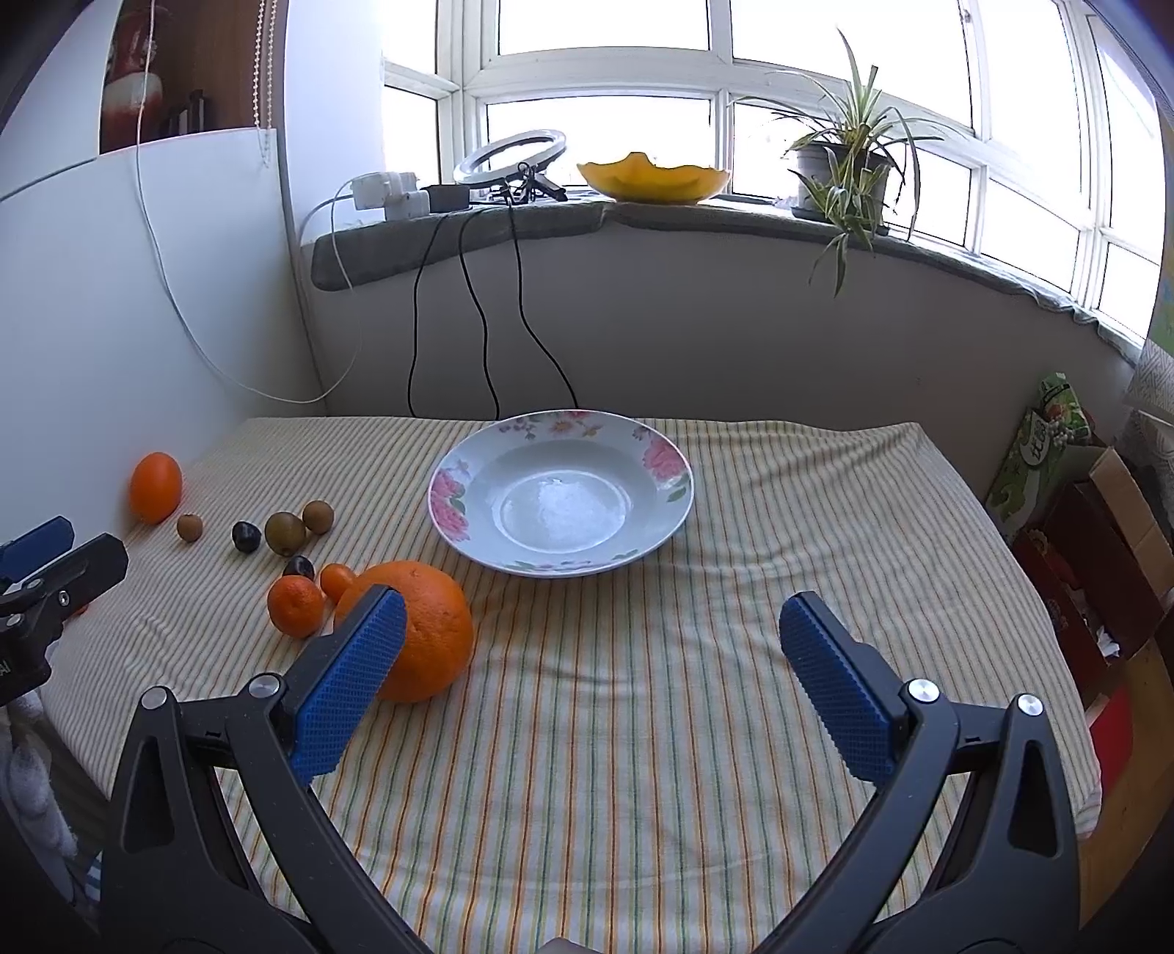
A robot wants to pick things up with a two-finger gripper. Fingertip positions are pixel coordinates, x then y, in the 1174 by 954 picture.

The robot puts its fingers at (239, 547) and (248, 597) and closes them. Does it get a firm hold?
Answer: No

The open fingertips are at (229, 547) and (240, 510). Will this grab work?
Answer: No

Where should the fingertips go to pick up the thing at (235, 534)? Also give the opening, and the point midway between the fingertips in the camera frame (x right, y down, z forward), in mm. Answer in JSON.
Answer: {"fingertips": [[237, 564], [262, 516]], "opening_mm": 56, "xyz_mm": [-269, 60, 279]}

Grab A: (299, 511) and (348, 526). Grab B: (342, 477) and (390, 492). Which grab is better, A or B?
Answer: A

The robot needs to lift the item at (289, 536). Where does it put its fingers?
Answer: [[260, 552], [346, 511]]

